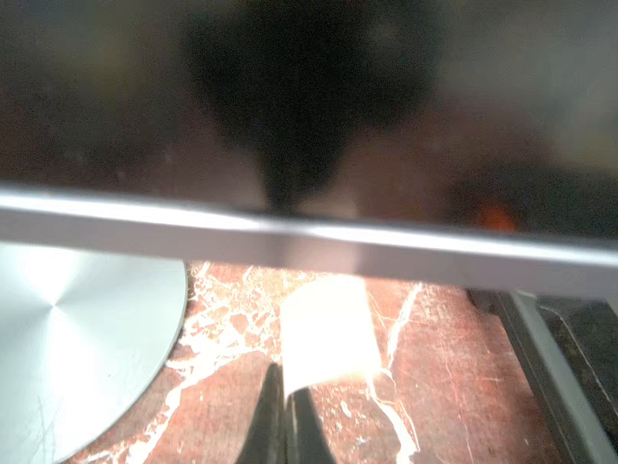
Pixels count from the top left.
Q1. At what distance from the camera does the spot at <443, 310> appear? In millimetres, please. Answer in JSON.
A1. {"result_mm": 257}

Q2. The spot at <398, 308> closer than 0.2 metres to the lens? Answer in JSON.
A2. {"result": false}

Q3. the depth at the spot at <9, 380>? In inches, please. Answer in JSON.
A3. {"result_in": 6.1}

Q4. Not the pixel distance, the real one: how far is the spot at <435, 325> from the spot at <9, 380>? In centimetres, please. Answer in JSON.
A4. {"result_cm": 32.7}

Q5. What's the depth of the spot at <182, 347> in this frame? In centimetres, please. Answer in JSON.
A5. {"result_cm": 19.8}

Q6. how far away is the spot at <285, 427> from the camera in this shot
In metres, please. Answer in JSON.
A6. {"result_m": 0.082}

